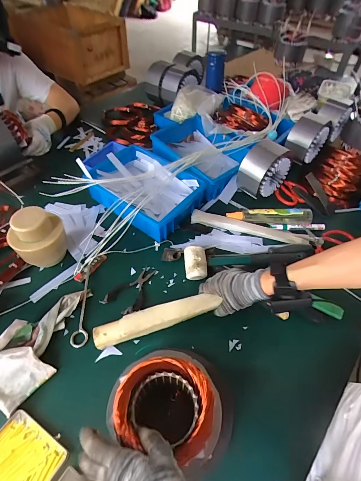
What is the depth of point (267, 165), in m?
0.72
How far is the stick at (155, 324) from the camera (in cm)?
53.6
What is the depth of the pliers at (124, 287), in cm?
62.0
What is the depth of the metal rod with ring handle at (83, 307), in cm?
58.7
